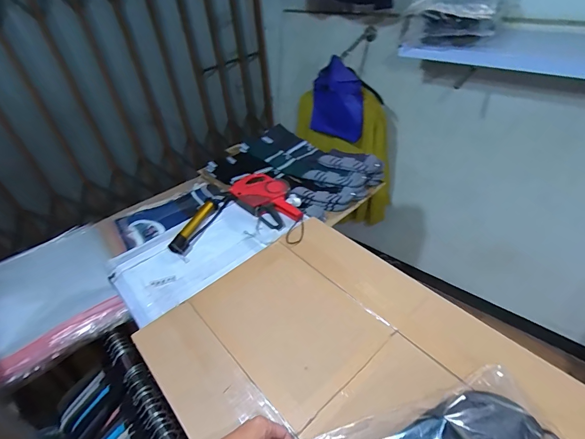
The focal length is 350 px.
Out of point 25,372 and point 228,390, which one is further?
point 25,372

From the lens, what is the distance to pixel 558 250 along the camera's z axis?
1507 mm

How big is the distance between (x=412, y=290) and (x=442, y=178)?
120.6 centimetres

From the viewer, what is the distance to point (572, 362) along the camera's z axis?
5.121ft

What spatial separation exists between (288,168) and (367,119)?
0.50 metres

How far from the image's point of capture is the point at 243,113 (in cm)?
226.7

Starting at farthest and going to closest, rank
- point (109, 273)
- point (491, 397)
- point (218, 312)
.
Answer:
point (109, 273) > point (218, 312) > point (491, 397)

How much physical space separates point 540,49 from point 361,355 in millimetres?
1323

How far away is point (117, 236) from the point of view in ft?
3.57

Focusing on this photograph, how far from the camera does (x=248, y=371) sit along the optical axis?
24.56 inches

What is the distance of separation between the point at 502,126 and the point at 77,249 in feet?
5.53

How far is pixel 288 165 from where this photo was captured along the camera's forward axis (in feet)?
4.38

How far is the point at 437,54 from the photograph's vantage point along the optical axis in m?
1.32

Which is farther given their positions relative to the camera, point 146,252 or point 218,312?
point 146,252

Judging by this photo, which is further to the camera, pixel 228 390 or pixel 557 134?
pixel 557 134

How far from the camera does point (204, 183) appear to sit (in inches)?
49.69

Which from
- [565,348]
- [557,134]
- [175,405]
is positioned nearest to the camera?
[175,405]

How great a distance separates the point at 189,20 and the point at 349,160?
1530 millimetres

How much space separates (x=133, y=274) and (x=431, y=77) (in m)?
1.44

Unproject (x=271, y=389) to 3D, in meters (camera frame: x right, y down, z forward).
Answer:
(-0.037, 0.292, 0.599)

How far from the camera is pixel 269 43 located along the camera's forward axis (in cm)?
206.6

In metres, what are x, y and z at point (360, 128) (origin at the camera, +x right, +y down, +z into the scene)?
(0.315, -0.420, 1.612)

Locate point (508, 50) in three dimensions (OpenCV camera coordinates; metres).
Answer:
(0.804, -0.629, 1.296)
